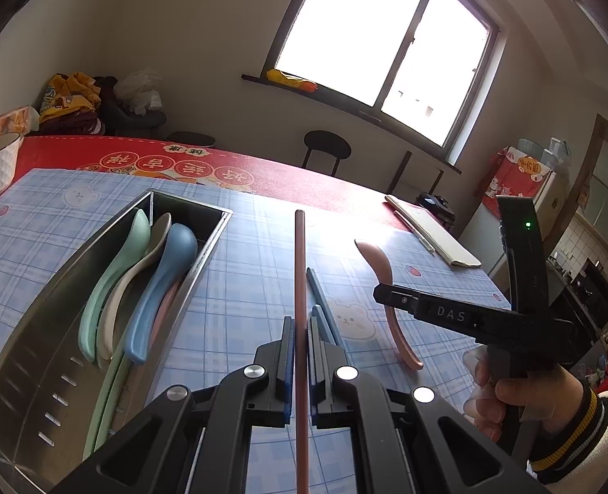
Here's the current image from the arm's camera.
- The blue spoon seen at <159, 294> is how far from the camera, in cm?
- 16.0 centimeters
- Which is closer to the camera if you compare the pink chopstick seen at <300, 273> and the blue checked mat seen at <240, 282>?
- The pink chopstick
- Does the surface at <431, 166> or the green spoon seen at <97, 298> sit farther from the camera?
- The surface at <431, 166>
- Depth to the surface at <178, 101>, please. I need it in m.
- 0.928 meters
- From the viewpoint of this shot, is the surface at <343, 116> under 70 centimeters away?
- No
